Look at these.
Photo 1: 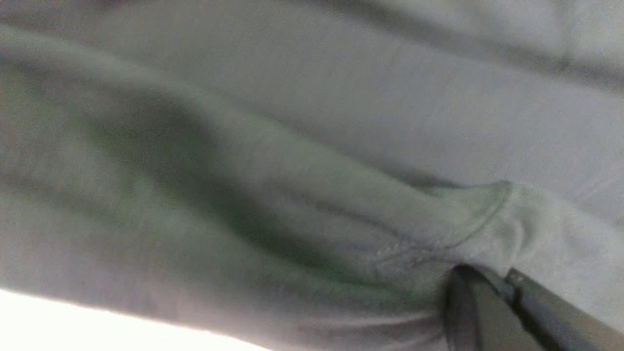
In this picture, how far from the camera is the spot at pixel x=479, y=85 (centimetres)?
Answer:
21.3 cm.
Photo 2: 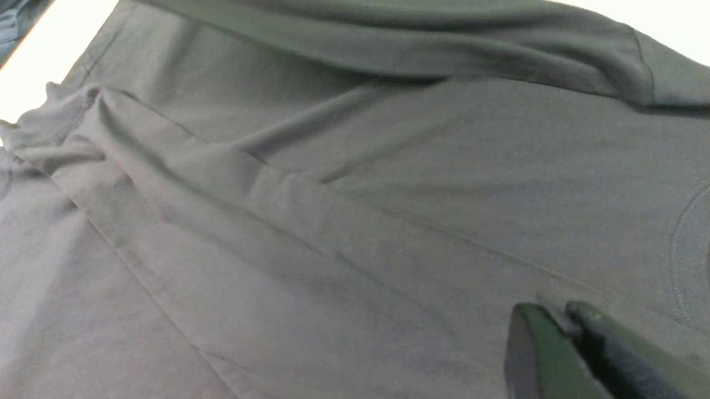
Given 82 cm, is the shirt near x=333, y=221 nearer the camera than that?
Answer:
Yes.
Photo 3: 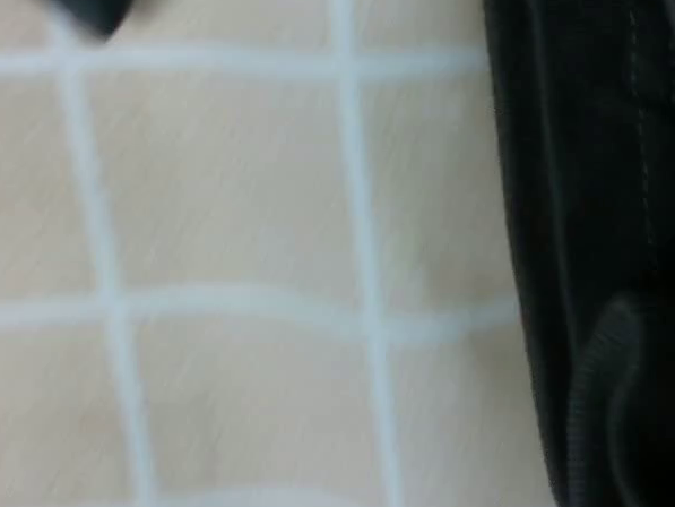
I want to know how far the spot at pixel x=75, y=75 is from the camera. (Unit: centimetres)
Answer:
14.7 cm.
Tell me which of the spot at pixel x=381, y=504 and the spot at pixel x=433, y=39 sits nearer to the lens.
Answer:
The spot at pixel x=433, y=39.
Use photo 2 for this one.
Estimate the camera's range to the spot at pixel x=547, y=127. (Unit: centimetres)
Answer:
41.8 cm.
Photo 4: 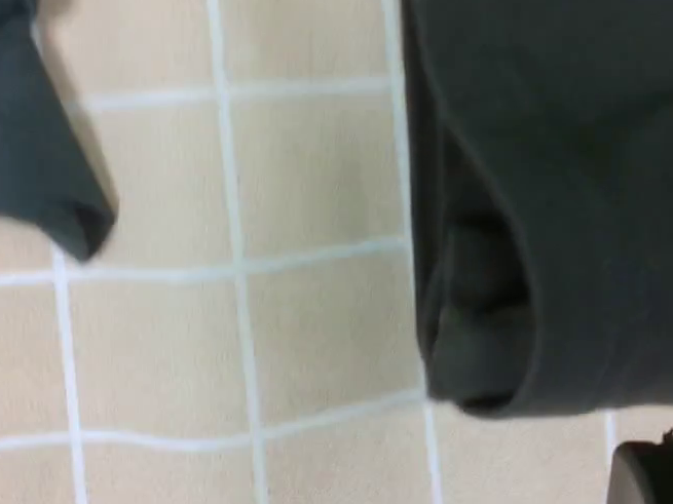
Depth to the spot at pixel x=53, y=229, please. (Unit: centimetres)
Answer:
20.0 cm.
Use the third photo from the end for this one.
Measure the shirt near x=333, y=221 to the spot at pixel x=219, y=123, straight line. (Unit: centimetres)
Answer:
16.8 cm.
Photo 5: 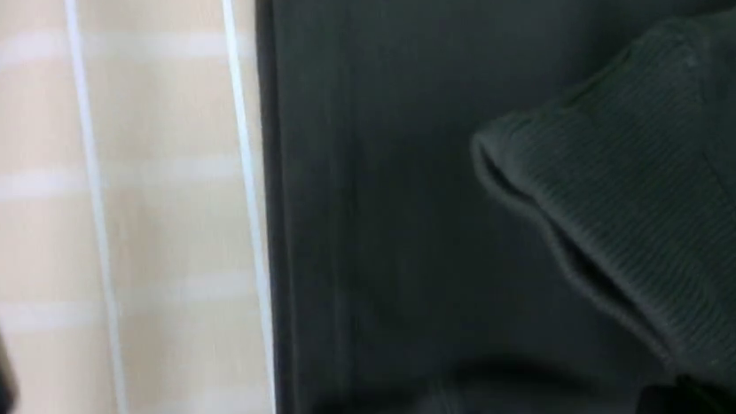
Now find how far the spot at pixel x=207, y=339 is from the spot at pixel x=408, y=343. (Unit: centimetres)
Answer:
6.2 cm.
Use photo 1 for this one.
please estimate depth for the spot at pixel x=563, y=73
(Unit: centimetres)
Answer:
21.5 cm.
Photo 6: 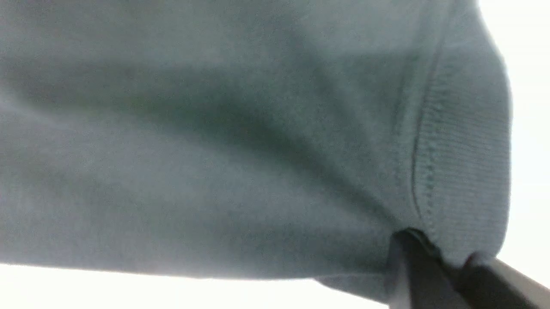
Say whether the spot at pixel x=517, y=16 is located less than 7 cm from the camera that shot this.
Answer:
No.
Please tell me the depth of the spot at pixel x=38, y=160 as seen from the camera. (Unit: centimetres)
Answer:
16.2 cm.
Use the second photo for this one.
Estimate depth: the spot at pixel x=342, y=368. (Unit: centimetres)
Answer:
34.8 cm.
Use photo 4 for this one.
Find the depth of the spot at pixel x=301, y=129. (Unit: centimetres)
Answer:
20.7 cm.
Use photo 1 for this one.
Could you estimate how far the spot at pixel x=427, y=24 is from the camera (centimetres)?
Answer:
20.2 cm.
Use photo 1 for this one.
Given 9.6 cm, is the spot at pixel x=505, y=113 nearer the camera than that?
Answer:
No.
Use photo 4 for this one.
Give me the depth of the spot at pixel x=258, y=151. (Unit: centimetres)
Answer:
20.6 cm.
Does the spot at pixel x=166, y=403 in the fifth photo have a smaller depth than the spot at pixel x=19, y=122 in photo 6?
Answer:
No.
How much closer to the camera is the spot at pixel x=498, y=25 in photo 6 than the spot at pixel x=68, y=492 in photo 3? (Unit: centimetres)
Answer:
2.3 cm.
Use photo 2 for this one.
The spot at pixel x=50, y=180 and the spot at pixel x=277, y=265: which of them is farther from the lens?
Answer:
The spot at pixel x=50, y=180.
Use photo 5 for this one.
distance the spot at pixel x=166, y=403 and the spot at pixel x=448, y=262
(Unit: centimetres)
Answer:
9.6 cm.
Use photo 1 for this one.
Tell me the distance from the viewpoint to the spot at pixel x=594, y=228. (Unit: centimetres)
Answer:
21.9 cm.
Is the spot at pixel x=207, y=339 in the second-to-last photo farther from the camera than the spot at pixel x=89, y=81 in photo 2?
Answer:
No.
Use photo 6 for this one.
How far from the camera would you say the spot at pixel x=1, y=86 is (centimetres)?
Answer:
15.8 cm.
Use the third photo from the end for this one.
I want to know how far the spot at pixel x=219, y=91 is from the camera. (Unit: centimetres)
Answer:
20.2 cm.
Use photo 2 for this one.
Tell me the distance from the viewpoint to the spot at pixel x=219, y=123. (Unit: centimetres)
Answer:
48.9 cm.
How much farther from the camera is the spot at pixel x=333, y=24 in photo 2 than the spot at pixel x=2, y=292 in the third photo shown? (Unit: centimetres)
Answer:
36.7 cm.
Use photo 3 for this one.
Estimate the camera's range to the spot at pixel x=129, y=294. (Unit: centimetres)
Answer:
15.8 cm.
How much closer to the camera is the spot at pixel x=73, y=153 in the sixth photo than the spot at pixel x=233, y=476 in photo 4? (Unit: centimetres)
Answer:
5.2 cm.
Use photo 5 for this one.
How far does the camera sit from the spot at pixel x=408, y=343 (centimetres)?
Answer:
25.1 cm.
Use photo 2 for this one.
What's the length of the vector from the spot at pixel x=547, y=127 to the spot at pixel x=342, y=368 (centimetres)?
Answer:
25.4 cm.
